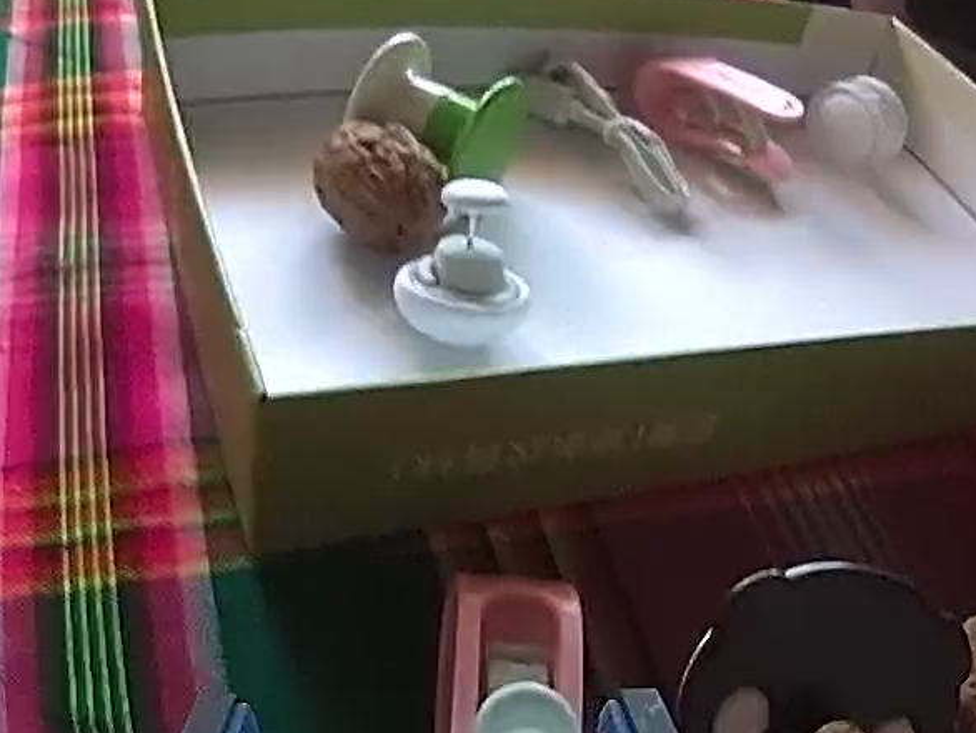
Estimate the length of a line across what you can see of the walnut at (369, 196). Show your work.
Actual size ≈ 2.4 cm
Opposite edges: (340, 226), (422, 144)
Size in the image = √((422 − 340)² + (226 − 144)²) = 116 px
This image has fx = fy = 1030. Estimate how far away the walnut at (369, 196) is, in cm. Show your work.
Depth = focal length × actual size ÷ size in the image = 1030 × 2.4 ÷ 116 = 21.3 cm
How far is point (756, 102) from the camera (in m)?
0.250
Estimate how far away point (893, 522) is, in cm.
19.3
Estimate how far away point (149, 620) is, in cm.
15.5
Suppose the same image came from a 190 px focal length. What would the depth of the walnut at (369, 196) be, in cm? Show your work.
Depth = focal length × actual size ÷ size in the image = 190 × 2.4 ÷ 116 = 3.9 cm
